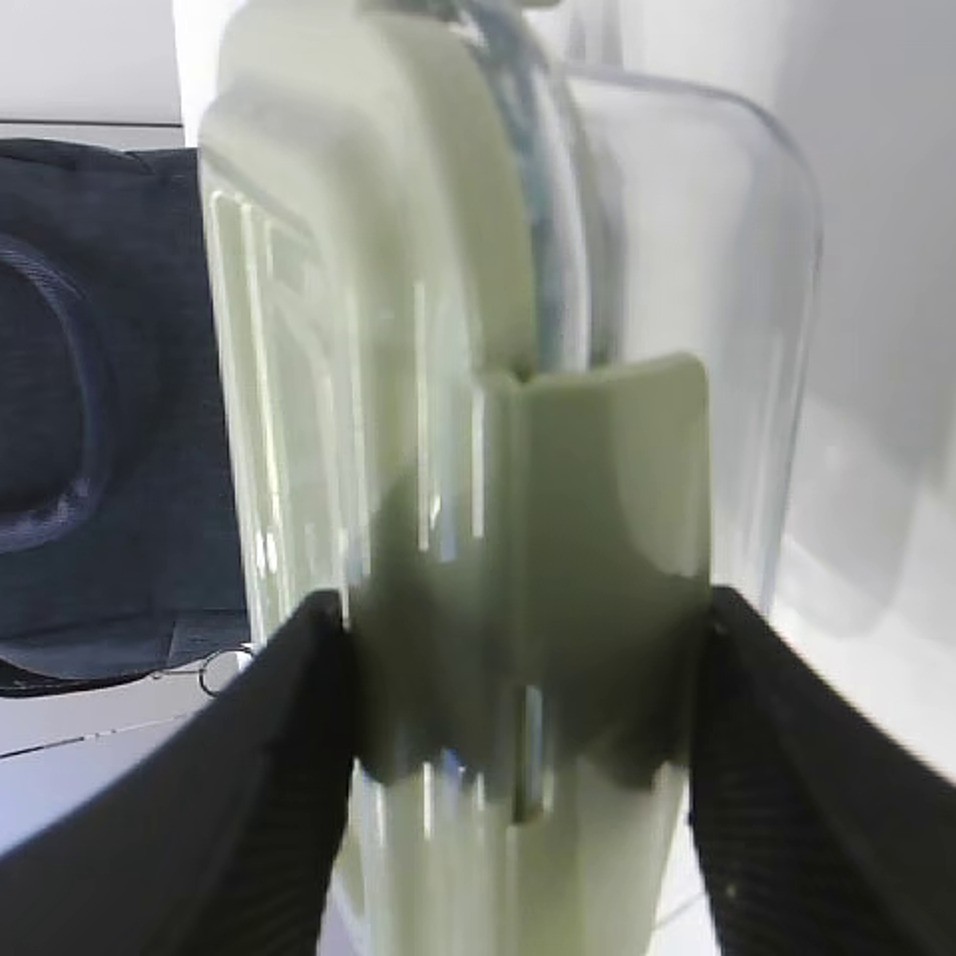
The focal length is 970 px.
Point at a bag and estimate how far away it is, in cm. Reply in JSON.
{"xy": [58, 459], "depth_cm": 38.2}
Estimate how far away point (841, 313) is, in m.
0.163
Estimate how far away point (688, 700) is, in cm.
10.8
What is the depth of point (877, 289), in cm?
15.5
